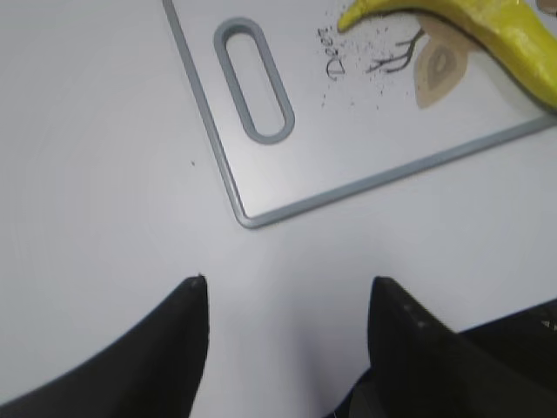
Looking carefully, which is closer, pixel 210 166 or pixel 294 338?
pixel 294 338

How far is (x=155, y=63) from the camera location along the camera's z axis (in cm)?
34.2

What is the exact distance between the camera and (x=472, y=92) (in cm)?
32.8

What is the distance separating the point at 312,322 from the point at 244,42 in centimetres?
22.3

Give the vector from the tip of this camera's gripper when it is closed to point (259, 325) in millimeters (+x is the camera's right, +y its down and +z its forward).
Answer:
(-17, 61, 189)

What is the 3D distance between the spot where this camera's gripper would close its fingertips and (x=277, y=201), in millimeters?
199

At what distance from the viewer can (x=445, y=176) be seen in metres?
0.324

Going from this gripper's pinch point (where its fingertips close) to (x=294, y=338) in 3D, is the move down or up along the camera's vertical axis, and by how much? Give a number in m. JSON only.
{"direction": "down", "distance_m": 0.070}

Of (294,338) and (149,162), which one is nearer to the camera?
(294,338)

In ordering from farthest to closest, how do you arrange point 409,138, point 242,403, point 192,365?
point 409,138 > point 242,403 > point 192,365

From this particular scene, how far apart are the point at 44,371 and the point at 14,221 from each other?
111 mm

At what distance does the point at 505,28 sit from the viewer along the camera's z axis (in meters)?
0.306

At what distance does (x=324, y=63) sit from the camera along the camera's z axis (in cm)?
33.4

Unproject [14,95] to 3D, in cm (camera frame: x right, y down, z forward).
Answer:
(-20.9, -7.9, 33.9)

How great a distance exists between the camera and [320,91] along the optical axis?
33.0cm

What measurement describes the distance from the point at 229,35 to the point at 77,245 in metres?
0.200

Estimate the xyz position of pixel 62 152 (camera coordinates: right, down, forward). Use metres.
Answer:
(-0.168, -0.033, 0.331)

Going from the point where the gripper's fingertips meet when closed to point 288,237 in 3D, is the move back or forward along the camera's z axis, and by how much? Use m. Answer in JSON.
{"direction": "forward", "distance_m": 0.199}

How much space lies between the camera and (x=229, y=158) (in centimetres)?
32.4

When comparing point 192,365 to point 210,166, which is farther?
point 210,166

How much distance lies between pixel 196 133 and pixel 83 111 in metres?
0.090

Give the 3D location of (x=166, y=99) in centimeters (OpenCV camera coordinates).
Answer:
(-9.0, -7.6, 33.7)

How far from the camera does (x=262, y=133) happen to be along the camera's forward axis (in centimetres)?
32.7

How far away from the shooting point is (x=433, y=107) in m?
0.327

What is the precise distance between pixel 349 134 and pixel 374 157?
0.084 feet

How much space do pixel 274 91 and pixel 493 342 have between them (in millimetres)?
242

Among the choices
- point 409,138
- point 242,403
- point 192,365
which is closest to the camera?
point 192,365
